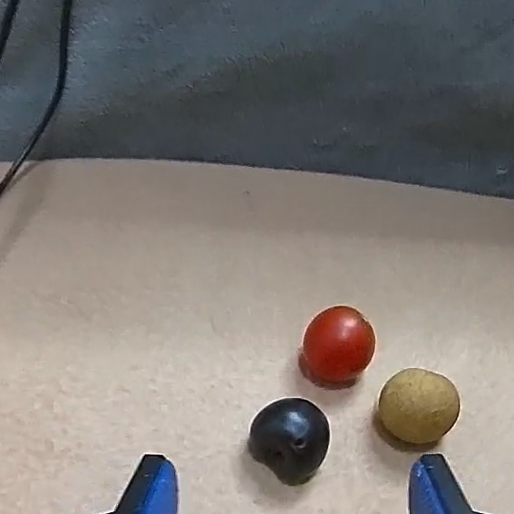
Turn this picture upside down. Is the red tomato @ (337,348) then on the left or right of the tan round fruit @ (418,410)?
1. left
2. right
2
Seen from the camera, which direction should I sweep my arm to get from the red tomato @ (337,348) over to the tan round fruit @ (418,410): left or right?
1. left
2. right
2
